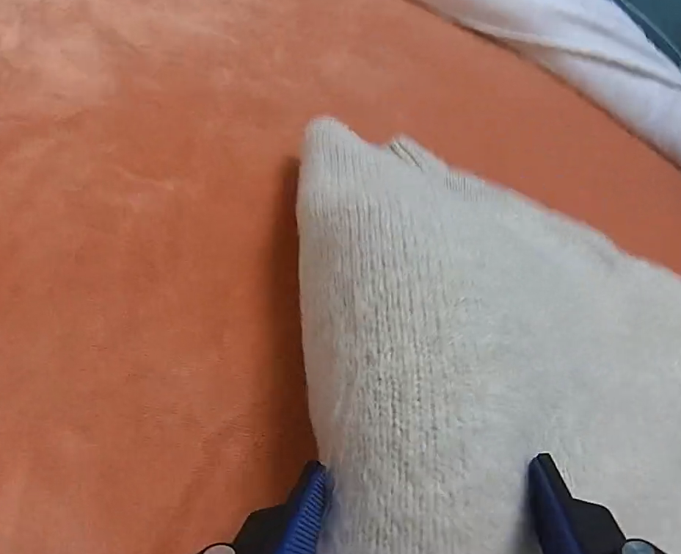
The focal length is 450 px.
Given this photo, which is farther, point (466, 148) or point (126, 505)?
point (466, 148)

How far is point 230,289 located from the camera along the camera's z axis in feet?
0.666

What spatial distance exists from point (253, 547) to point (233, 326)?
0.393 ft

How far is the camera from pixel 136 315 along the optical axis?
0.574 ft

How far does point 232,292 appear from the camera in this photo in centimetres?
20.3

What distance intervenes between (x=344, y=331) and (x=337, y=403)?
25mm

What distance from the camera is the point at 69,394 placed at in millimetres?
143

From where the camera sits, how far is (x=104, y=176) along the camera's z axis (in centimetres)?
21.0

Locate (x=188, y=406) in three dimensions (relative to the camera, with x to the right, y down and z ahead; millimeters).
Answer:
(-59, 47, 161)

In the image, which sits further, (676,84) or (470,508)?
(676,84)

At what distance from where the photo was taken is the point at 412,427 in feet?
0.402

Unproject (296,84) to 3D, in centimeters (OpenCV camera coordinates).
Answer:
(-4.0, -15.7, 34.5)

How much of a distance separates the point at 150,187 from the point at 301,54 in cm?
23.7

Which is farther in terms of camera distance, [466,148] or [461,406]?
[466,148]

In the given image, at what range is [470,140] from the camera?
0.413 metres

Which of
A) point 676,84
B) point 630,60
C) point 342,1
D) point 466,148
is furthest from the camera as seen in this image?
point 676,84

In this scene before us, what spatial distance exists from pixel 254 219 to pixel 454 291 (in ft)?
0.395

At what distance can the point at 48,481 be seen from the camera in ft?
0.396

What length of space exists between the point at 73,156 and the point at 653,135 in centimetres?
134.0

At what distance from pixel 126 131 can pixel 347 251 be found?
0.548 ft

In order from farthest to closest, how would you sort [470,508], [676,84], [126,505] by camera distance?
[676,84] → [126,505] → [470,508]

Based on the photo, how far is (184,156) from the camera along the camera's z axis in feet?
0.797

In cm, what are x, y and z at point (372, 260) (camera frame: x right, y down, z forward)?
(1.1, -0.6, 16.2)
